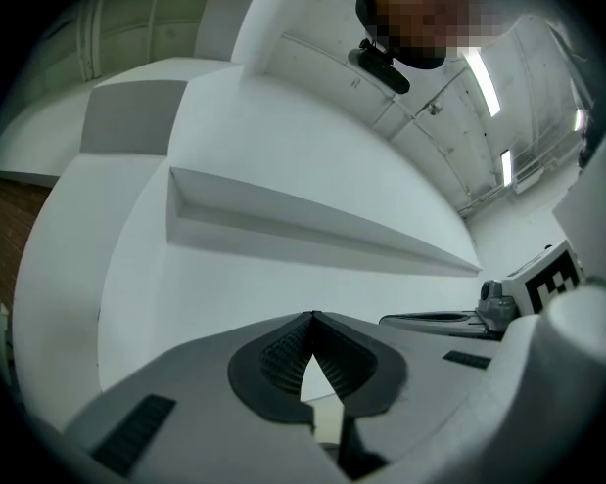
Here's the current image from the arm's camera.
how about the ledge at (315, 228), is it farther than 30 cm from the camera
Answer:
Yes
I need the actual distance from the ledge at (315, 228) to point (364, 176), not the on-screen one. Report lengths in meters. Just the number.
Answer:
0.38
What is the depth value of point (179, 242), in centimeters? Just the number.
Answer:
36
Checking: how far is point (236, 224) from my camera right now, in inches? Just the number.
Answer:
18
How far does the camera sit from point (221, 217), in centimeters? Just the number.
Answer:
44
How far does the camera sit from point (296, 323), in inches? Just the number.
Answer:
4
